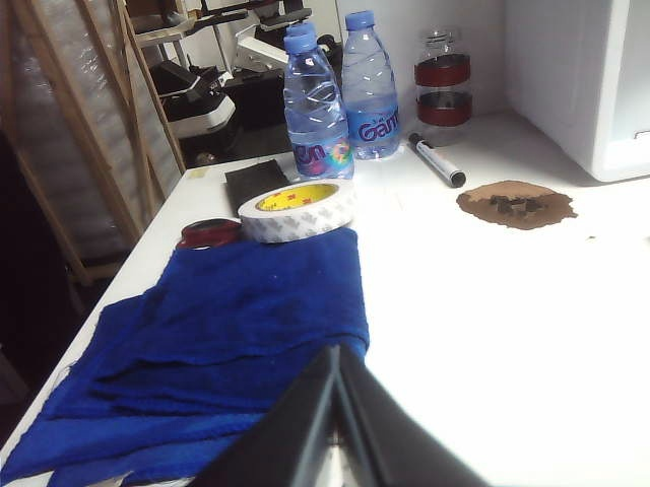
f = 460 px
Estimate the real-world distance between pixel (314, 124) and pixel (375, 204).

11.0 centimetres

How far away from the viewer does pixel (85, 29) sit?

131.1 centimetres

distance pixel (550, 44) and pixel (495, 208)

19.3 centimetres

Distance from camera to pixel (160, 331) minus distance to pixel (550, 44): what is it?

-12.3 centimetres

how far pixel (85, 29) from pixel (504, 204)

135.4 centimetres

